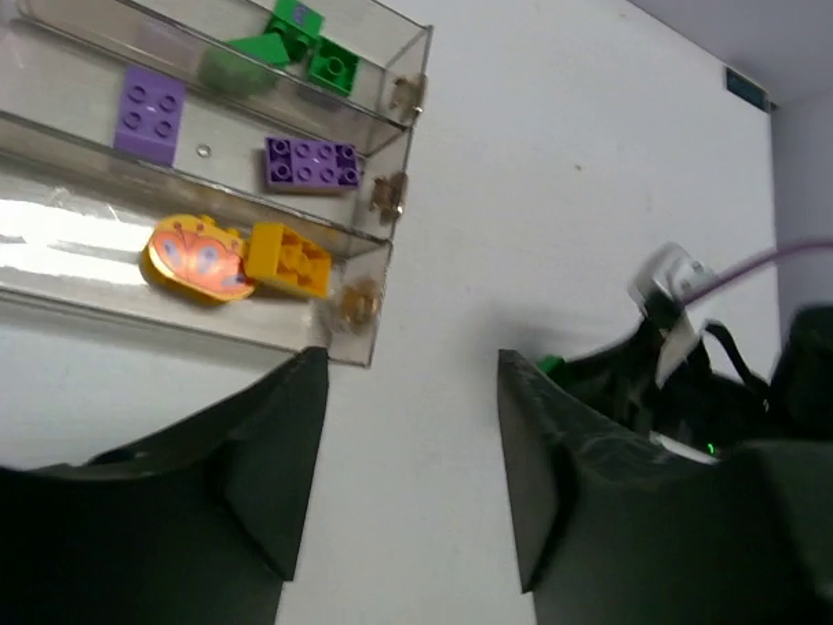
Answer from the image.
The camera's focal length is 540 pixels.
The green lego located at (335, 64) sideways from the fingers: how far?
Left by 65mm

how far do the fingers have to go forward to get to the orange-yellow lego located at (282, 260)
136mm

Teleop check — nudging the hand 100mm forward, would it still be short of the green lego located at (335, 64)?
Yep

Lateral offset, tool tip to the orange-yellow lego located at (282, 260)?
Left by 82mm

What direction, left or right, puts the gripper in line with the purple lego located at (152, 101)?
Left

Along the viewing direction, how far away is the purple lego located at (152, 101)?
313mm

